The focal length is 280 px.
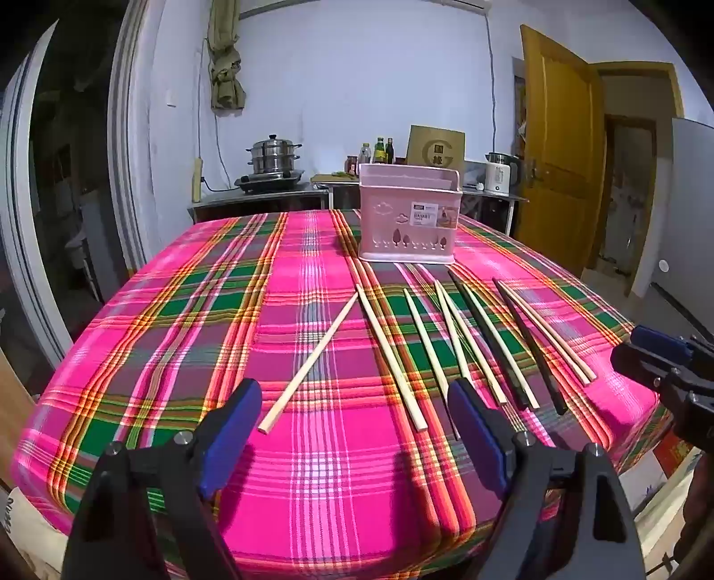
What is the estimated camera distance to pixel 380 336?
0.235 metres

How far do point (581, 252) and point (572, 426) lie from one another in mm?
2157

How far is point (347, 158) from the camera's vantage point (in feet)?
5.040

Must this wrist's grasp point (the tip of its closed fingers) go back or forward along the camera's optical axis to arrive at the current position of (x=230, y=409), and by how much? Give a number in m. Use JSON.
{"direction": "back", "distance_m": 0.045}

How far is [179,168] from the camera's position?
1001 millimetres

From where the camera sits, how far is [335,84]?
1281 mm

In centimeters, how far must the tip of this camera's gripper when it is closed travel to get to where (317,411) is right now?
5.9

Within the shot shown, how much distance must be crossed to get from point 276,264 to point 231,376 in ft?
0.723

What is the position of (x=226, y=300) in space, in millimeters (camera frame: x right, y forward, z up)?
(-146, 295, 7)

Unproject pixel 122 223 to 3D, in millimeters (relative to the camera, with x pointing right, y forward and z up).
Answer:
(-1050, 881, 379)

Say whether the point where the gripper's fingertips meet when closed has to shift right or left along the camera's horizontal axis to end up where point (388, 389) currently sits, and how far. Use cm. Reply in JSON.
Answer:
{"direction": "right", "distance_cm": 2.6}

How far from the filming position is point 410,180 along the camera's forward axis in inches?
14.63

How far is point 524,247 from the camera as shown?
0.482 metres

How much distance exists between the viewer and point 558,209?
133.8 centimetres

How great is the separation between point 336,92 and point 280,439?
71.62 inches

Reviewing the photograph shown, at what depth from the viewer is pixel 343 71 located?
1236mm

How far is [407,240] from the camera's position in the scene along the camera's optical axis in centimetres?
38.0

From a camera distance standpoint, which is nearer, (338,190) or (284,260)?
(284,260)

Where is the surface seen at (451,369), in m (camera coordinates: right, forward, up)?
(0.078, 0.204, -0.050)

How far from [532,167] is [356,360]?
167.9cm

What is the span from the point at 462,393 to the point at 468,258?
1.197 feet

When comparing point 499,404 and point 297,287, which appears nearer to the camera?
point 499,404

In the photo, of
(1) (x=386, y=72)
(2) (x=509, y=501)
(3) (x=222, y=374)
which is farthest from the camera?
(1) (x=386, y=72)

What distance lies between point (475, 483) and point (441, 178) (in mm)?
428

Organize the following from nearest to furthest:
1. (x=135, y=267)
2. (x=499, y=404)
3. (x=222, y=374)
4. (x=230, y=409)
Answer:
(x=230, y=409), (x=499, y=404), (x=222, y=374), (x=135, y=267)

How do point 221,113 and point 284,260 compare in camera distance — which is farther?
point 221,113

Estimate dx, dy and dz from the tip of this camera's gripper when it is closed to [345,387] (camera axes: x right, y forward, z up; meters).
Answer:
(-0.005, 0.060, -0.023)
